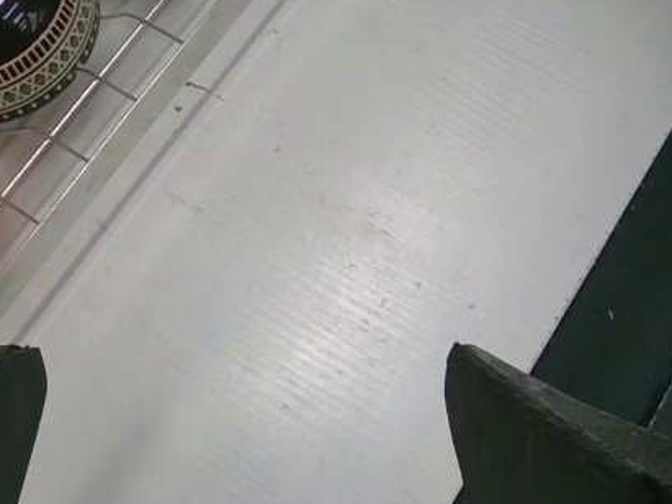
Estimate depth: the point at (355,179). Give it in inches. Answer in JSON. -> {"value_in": 15.4}
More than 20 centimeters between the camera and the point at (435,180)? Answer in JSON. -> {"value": true}
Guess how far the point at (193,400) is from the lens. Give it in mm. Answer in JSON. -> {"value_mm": 352}
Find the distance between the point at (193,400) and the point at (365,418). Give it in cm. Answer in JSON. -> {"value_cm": 8.7}
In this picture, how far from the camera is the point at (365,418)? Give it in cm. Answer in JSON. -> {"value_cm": 35.7}
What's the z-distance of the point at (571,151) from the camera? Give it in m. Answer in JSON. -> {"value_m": 0.406}
